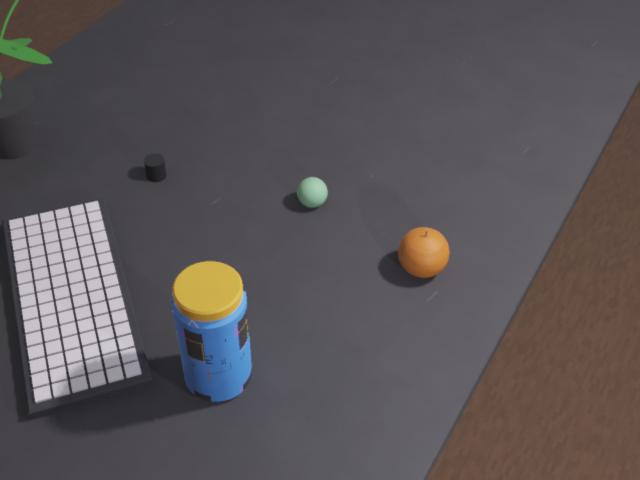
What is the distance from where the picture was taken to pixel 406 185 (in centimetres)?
112.8

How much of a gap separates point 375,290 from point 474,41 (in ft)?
1.885

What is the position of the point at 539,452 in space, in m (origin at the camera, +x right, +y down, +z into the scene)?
(0.480, 0.464, 1.813)

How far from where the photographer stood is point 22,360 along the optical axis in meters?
0.903

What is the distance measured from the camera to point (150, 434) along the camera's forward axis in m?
0.858

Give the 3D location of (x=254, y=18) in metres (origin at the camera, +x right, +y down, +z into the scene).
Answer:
(-0.112, -0.377, 1.413)

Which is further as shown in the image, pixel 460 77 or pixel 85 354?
pixel 460 77

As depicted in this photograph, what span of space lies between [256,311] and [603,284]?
1.431 metres

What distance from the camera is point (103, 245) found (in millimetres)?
1019

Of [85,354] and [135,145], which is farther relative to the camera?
[135,145]

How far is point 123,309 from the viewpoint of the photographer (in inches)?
37.56

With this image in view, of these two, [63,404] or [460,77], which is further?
[460,77]

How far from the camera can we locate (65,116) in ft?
4.004

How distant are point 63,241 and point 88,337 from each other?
0.158 metres

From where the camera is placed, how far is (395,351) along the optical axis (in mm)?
936

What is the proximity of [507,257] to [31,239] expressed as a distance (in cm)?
59.2

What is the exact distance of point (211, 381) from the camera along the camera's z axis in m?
0.853
